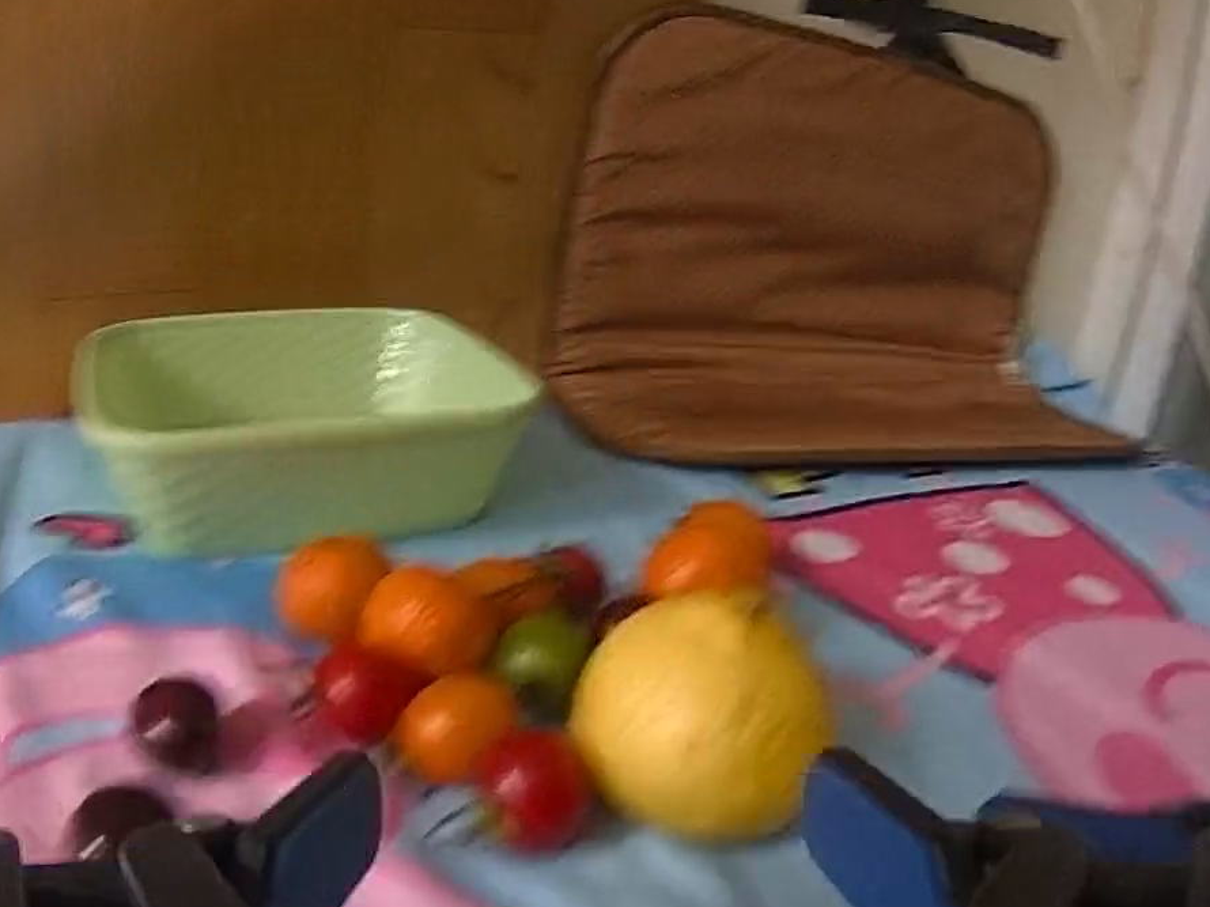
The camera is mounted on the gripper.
Estimate the big yellow citrus's real width, not how big it looks in the image. In meters, please.
~0.06m.
which one closer to camera, the empty green bowl or the big yellow citrus?
The big yellow citrus.
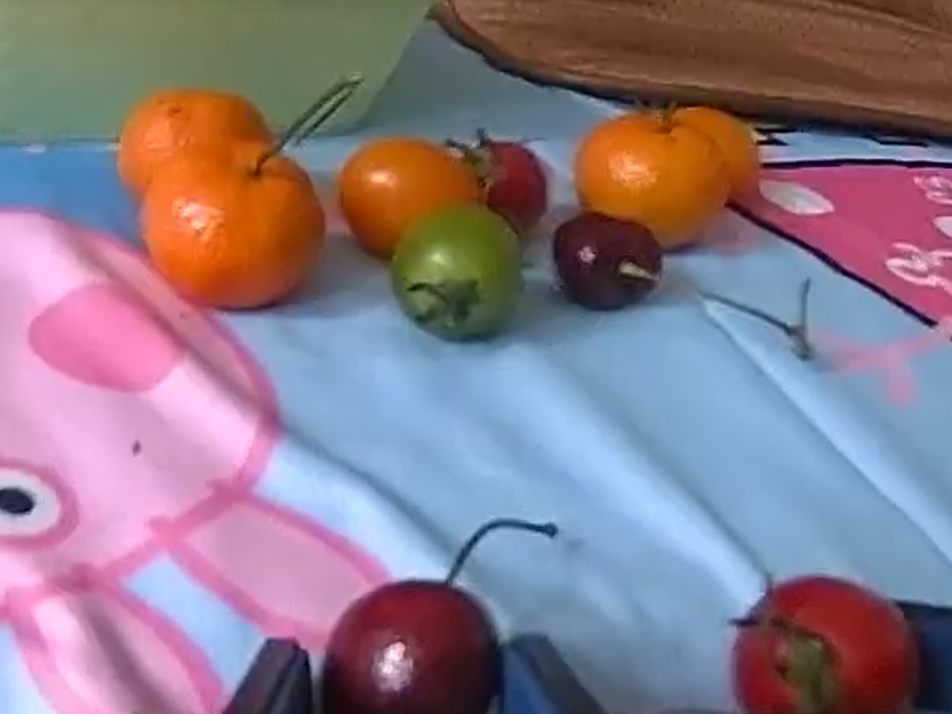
Estimate the green tomato's real width, not how big it looks in the image. In meters, please.
~0.03m.
which one closer to camera, the green tomato or the dark red cherry?
The dark red cherry.
